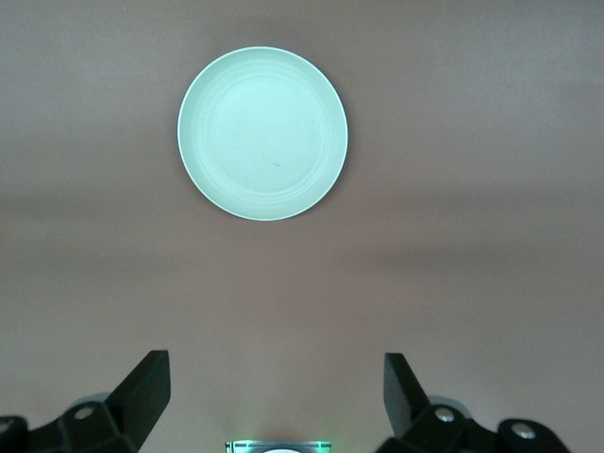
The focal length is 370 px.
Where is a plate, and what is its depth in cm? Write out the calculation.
Position in the image: (262, 127)
Edge pixels: (262, 47), (262, 220)
Span in pixels = 220 − 47 = 173 px
True span ≈ 22.7 cm
Depth = focal length × true span / span in pixels = 370 × 22.7 / 173 = 48.5 cm
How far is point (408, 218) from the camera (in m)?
0.543
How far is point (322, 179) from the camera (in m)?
0.511
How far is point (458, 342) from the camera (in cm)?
60.4
